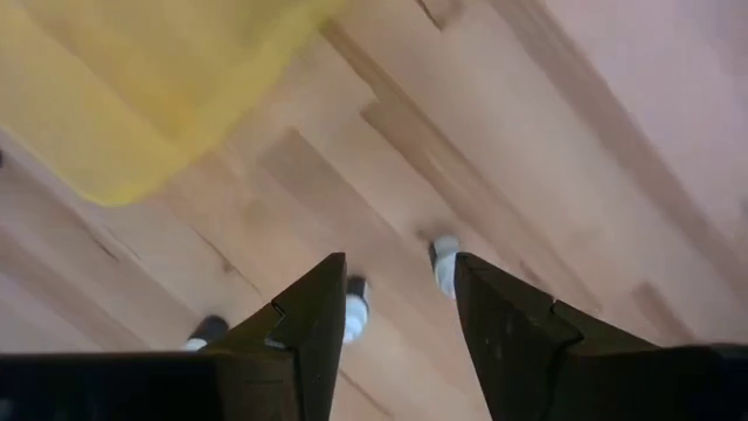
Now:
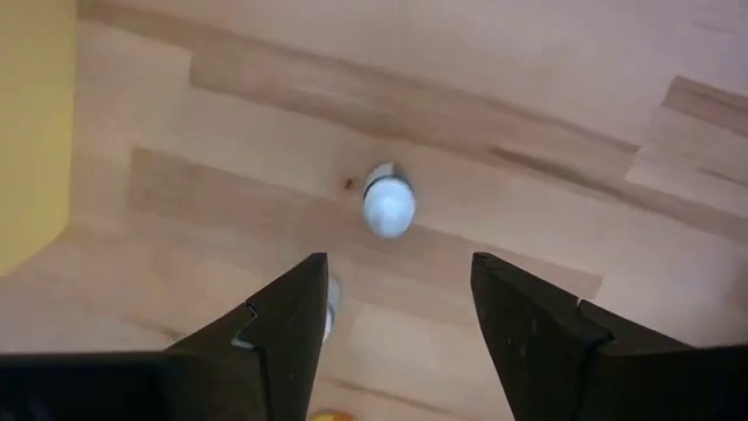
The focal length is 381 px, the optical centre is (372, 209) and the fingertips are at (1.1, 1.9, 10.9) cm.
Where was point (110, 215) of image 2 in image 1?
[242, 162]
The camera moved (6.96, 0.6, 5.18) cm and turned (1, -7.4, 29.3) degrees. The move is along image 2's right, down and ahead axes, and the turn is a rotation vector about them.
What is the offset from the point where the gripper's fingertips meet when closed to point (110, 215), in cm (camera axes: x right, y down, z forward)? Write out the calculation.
Match in image 1: (242, 162)
Lens distortion: small
Without the rotation = (242, 162) rotated by (-1, 7.4, -29.3) degrees = (289, 225)
Shift in x = 289 − 110 = 179 px
Pixels from centre = 289 − 372 = -83 px
Depth = (focal length × move right − pixels from centre × move ahead) ÷ shift = (381 × 6.96 − (-83) × 5.18) ÷ 179 = (2651.76 − (-429.94)) ÷ 179 = 3081.7 ÷ 179 = 17.2 cm
Right of the camera ≈ -12.0 cm
Down from the camera ≈ 0.3 cm
From the fingertips = (right, down, depth) − fingertips = (-12.0, 0.3, 17.2) − (1.1, 1.9, 10.9) = (-13.1, -1.6, 6.3) cm
Between the fingers? no
